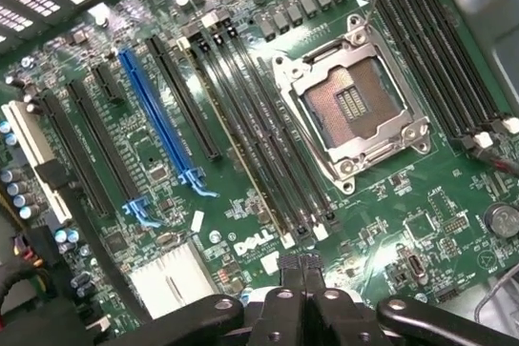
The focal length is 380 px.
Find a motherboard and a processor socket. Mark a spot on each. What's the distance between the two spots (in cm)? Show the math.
Motherboard: at (239, 114), depth ≈ 24.6 cm
Processor socket: at (346, 92), depth ≈ 24.6 cm
Difference in the image plane ≈ 7.1 cm
Depth difference = 24.6 - 24.6 = 0.0 cm
Distance = √(difference in the image plane² + depth difference²) = √(7.1² + 0.0²) = 7.1 cm
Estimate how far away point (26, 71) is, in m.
0.26
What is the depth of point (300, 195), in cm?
24.4
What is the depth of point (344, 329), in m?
0.09
